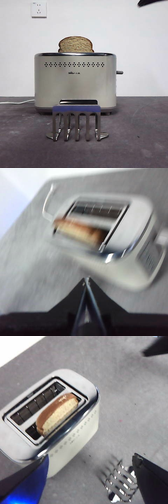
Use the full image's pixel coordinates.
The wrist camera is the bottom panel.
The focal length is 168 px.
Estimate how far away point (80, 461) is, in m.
0.51
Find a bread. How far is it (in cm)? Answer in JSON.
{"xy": [57, 408], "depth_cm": 33.5}
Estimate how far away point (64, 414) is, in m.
0.36
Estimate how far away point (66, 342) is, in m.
0.78
